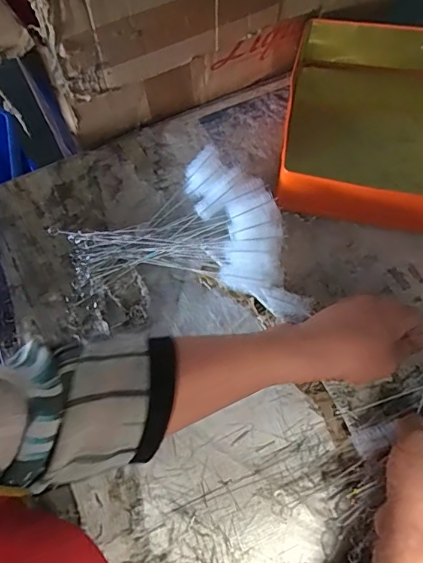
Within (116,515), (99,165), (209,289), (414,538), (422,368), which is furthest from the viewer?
(99,165)

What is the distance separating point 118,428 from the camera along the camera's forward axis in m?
0.320

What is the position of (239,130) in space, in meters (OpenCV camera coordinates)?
(0.034, -0.187, 0.574)

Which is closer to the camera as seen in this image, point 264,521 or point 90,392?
point 90,392

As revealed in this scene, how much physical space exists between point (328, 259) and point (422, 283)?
93 millimetres

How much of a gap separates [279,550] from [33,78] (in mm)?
566

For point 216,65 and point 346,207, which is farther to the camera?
point 216,65

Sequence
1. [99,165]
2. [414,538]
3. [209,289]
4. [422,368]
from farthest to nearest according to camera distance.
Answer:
[99,165]
[209,289]
[422,368]
[414,538]

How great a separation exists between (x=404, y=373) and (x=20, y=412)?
32.9 centimetres

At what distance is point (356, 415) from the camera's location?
0.427m

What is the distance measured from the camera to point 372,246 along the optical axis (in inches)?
19.77

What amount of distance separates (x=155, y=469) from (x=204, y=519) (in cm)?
5.6

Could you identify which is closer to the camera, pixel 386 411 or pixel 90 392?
pixel 90 392

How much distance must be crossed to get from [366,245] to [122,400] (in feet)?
1.015

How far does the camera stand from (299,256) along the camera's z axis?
0.491 meters

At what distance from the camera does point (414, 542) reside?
0.971ft

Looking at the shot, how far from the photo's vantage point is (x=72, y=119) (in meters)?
0.531

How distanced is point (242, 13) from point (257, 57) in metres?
0.095

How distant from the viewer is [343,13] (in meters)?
0.590

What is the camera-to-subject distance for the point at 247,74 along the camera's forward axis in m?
0.599

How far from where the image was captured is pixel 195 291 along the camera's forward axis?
486mm

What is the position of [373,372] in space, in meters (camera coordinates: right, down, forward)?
(0.122, 0.068, 0.373)

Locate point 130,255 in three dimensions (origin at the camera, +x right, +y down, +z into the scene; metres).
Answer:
(-0.081, -0.027, 0.470)
